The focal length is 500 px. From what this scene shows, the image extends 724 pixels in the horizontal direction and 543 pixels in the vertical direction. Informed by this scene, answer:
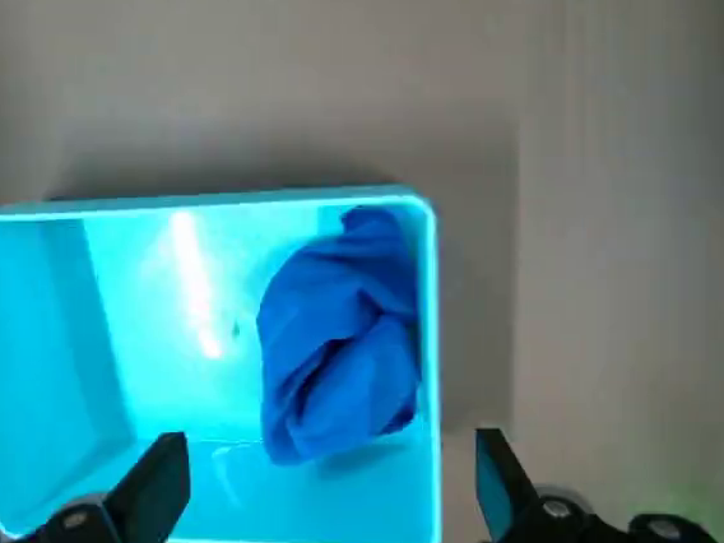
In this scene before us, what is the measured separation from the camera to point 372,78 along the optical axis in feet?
1.11

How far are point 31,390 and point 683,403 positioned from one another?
507 mm

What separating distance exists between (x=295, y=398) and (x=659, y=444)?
300 millimetres

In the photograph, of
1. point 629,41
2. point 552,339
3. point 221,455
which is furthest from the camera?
point 221,455

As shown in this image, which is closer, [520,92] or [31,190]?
[520,92]

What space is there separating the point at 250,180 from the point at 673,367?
0.36 meters

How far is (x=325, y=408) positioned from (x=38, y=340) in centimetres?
22.8

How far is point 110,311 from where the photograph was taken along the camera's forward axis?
0.41 metres

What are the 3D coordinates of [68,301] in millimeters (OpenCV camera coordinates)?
(-237, 24, 396)

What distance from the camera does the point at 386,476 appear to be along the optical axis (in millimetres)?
388

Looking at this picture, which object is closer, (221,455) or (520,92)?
(520,92)

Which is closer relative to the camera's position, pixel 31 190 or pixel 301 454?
pixel 301 454

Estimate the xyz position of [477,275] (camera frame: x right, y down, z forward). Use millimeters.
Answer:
(87, 3, 373)

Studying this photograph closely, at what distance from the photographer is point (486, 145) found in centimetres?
34.4

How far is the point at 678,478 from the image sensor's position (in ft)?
1.35

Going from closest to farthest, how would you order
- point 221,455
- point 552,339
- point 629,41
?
point 629,41 → point 552,339 → point 221,455

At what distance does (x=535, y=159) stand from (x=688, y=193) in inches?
4.29

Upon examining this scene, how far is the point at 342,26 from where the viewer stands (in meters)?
0.33

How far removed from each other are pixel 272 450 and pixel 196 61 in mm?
284

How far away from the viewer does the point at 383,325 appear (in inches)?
13.68

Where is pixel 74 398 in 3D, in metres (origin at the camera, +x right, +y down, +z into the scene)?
(-0.239, 0.105, 0.410)

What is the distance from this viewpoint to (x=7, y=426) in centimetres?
36.0

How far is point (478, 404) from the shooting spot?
1.336ft
